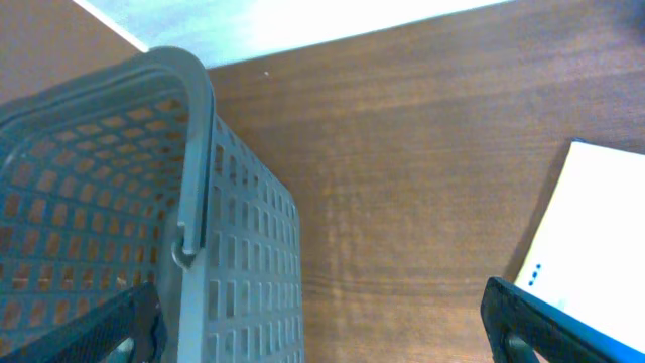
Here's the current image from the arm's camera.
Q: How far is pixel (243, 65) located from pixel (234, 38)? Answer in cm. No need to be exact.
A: 5
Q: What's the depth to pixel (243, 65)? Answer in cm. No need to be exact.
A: 64
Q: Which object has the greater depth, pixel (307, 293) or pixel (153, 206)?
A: pixel (153, 206)
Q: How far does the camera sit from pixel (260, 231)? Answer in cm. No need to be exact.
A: 33
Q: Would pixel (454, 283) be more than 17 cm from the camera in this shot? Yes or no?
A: yes
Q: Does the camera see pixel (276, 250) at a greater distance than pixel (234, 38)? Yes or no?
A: no
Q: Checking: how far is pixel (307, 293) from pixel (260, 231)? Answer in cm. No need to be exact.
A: 17
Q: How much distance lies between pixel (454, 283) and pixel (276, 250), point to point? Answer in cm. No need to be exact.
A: 22
